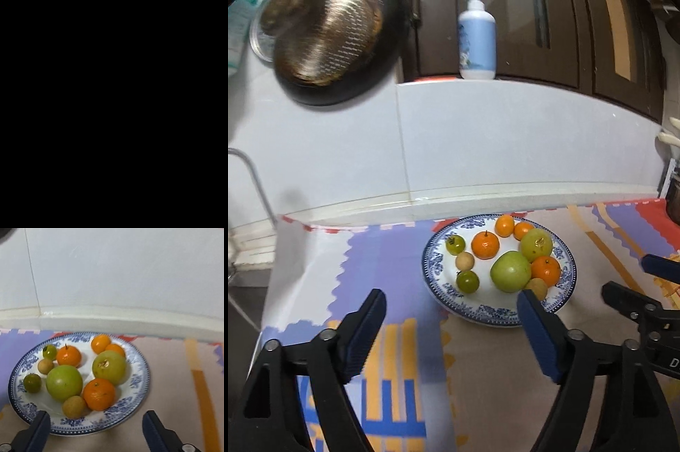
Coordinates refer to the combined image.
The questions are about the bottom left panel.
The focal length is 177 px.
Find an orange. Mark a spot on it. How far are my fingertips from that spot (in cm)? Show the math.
Where the fingertips would meet: at (98, 414), depth ≈ 12.9 cm
Orange: at (99, 394), depth ≈ 21.0 cm
Ahead = object depth − fingertip depth = 21.0 − 12.9 = 8.1 cm
Right of the fingertips ≈ 0.2 cm
Down from the fingertips ≈ -0.1 cm
Straight-line distance = √(ahead² + right² + down²) = √(8.1² + 0.2² + (-0.1)²) = 8.1 cm
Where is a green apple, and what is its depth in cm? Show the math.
Pixel: (65, 383)
Edges: (47, 390), (81, 374)
Size in pixels = √((81 − 47)² + (390 − 374)²) = 38 px
Actual size ≈ 4.9 cm
Distance from the camera = focal length × actual size ÷ size in pixels = 177 × 4.9 ÷ 38 = 22.8 cm
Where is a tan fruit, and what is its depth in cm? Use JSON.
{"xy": [73, 407], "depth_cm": 20.5}
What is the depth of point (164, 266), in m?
0.258
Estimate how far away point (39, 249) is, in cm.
27.8
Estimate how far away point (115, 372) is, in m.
0.233
